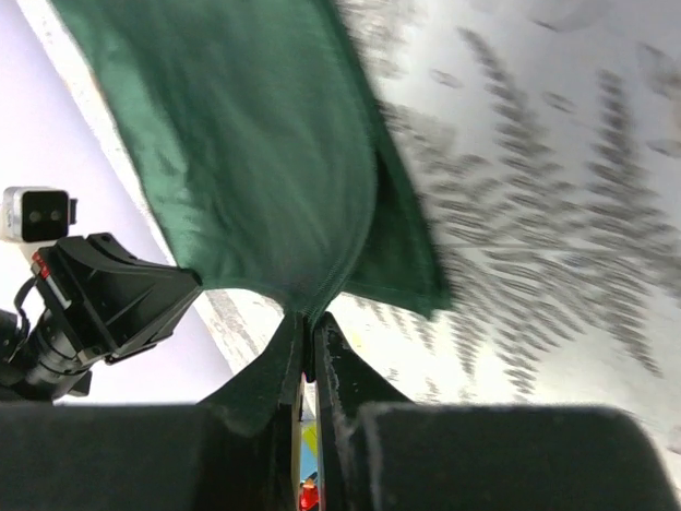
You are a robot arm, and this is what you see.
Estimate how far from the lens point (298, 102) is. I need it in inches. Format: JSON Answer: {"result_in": 5.7}
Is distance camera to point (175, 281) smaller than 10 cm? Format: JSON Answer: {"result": false}
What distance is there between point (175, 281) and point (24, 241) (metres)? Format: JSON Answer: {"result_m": 0.132}
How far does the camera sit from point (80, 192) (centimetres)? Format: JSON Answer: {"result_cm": 70.2}
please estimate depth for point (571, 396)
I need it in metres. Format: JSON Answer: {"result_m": 0.124}
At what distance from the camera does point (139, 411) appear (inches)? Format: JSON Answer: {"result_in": 1.3}
